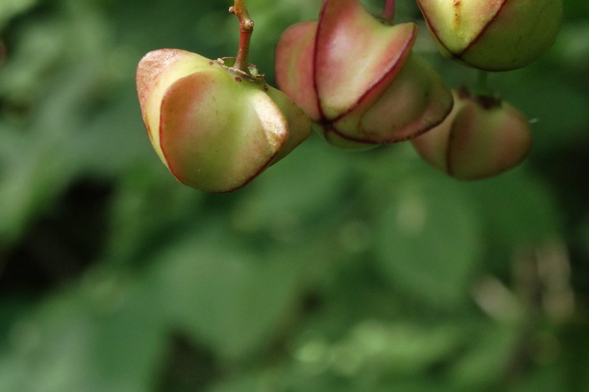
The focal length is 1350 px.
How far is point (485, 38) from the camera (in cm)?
9.6
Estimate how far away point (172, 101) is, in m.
0.095
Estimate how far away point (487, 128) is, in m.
0.112
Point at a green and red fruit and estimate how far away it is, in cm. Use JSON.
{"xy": [359, 76], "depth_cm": 10.2}
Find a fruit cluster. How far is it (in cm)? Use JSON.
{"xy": [367, 74], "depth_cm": 10.2}
